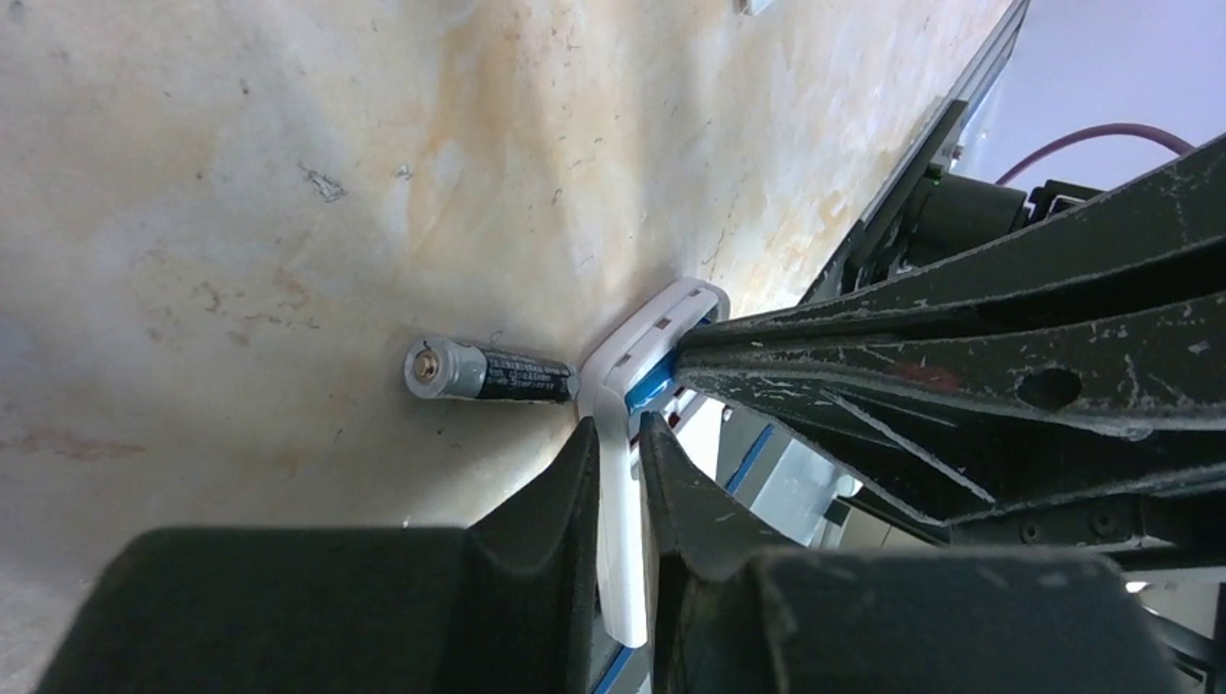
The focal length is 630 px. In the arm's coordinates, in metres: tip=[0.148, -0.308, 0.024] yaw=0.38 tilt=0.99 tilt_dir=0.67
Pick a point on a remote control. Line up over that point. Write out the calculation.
Remote control: pixel (636, 362)
Where the gripper would land: (618, 425)
Error right in the image ≈ 0.009 m
Error up in the image ≈ 0.014 m
Image right, in the arm's axes = (cos(yaw), sin(yaw)) = (cos(0.38), sin(0.38)) = (0.929, 0.371)
Image up, in the arm's axes = (-sin(yaw), cos(yaw)) = (-0.371, 0.929)
Move = error right · image right + error up · image up = 0.009 · (0.929, 0.371) + 0.014 · (-0.371, 0.929) = (0.003, 0.016) m
Target = tip + move = (0.148, -0.308) + (0.003, 0.016) = (0.151, -0.292) m
Length of the move = √(0.003² + 0.016²) = 0.016 m
Lined up to begin with (within 0.02 m)? 0.016 < 0.02, so yes
